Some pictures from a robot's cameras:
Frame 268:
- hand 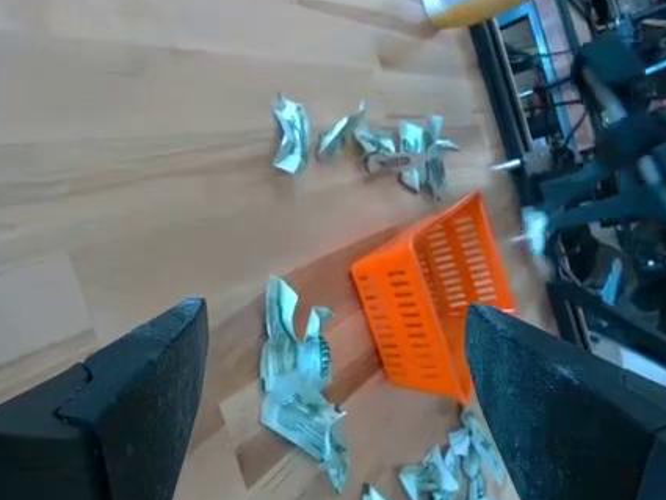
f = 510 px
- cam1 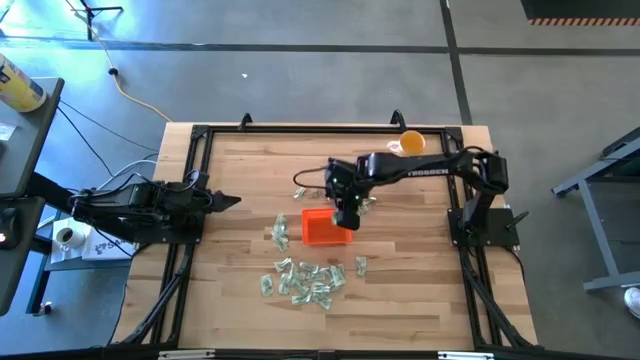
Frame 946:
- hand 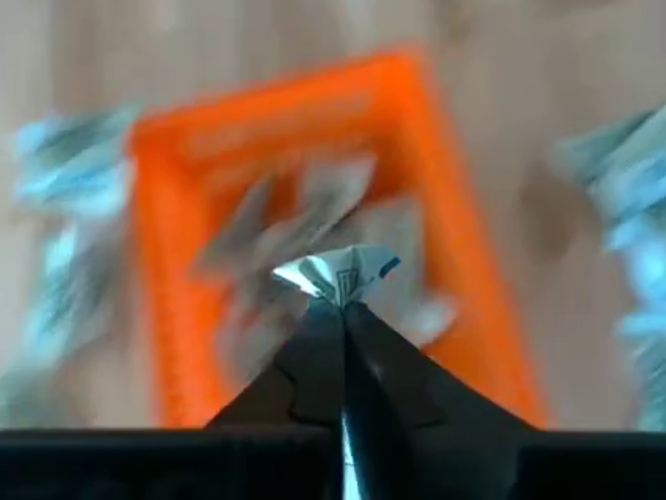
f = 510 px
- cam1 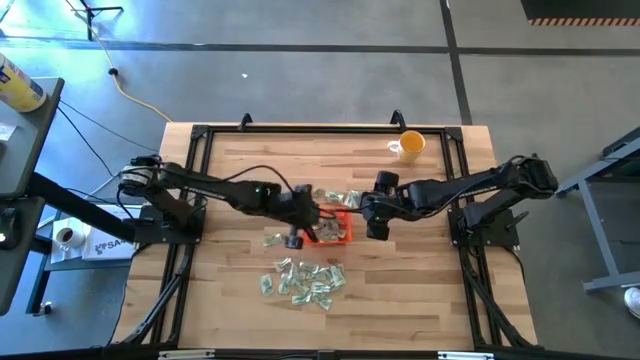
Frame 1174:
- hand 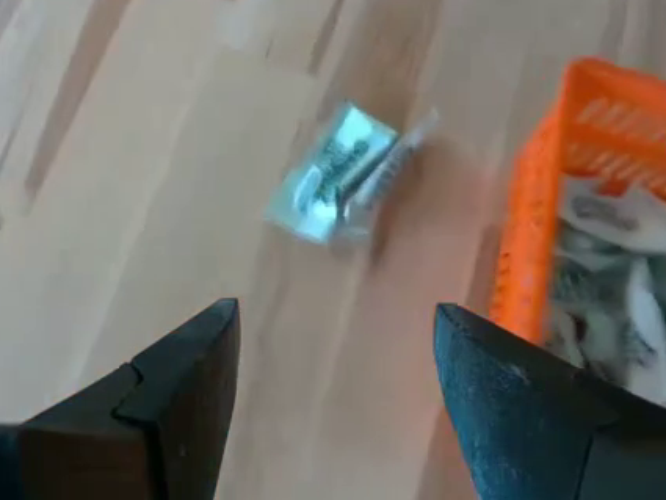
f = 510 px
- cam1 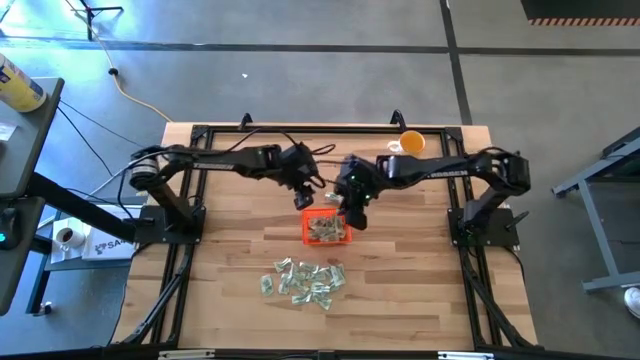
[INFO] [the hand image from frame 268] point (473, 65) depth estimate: 0.700 m
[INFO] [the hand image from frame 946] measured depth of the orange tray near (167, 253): 0.185 m
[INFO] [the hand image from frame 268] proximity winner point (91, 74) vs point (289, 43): point (91, 74)
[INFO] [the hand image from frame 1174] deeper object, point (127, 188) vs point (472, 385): point (127, 188)
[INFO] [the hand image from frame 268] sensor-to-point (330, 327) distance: 0.322 m
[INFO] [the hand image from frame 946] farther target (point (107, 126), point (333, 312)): point (107, 126)
